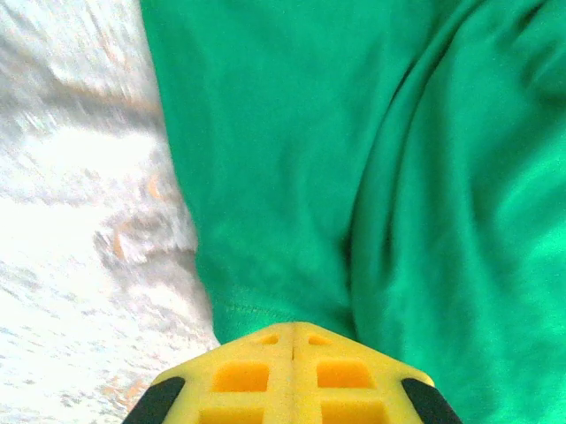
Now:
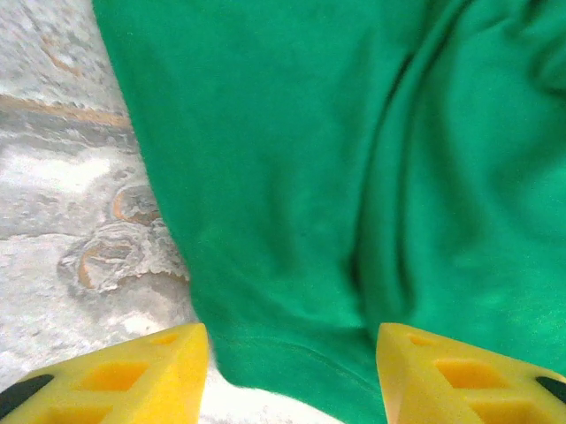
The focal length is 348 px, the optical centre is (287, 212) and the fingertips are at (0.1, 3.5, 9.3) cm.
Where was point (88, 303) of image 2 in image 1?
[119, 273]
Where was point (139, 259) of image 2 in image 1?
[168, 235]
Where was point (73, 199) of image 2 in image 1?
[113, 175]
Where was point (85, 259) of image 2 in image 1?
[120, 231]
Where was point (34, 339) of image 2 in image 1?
[69, 303]
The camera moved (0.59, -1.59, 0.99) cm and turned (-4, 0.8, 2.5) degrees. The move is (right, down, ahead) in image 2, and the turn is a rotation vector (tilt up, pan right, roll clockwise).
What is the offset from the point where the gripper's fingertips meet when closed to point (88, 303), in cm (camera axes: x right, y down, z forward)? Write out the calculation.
In image 1: (119, 273)
Lens distortion: small
Corrected for the turn = (119, 273) rotated by (4, -0.8, -2.5) degrees = (117, 256)
Parallax in y = 256 - 303 = -47 px
Pixels from centre = 256 - 212 = 44 px
Depth = (focal length * move down - pixels from centre * move ahead) / parallax = (348 * (-1.59) - 44 * 0.99) / (-47) = (-553.32 - 43.56) / (-47) = -596.88 / (-47) = 12.7 cm
Right of the camera = (x - centre x) * depth / focal length = (88 - 287) * 12.7 / 348 = -7.3 cm
Down from the camera = (y - centre y) * depth / focal length = (303 - 212) * 12.7 / 348 = 3.3 cm
From the fingertips = (right, down, depth) - fingertips = (-7.3, 3.3, 12.7) - (0.1, 3.5, 9.3) = (-7.4, -0.2, 3.4) cm
Between the fingers? no
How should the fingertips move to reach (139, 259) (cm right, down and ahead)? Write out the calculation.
In image 1: (168, 235)
Lens distortion: small
Corrected for the turn = (168, 235) rotated by (4, -0.8, -2.5) degrees = (163, 216)
Parallax in y = 216 - 259 = -43 px
Pixels from centre = 216 - 212 = 4 px
Depth = (focal length * move down - pixels from centre * move ahead) / parallax = (348 * (-1.59) - 4 * 0.99) / (-43) = (-553.32 - 3.96) / (-43) = -557.28 / (-43) = 13.0 cm
Right of the camera = (x - centre x) * depth / focal length = (139 - 287) * 13.0 / 348 = -5.5 cm
Down from the camera = (y - centre y) * depth / focal length = (259 - 212) * 13.0 / 348 = 1.8 cm
From the fingertips = (right, down, depth) - fingertips = (-5.5, 1.8, 13.0) - (0.1, 3.5, 9.3) = (-5.6, -1.7, 3.7) cm
Between the fingers? no
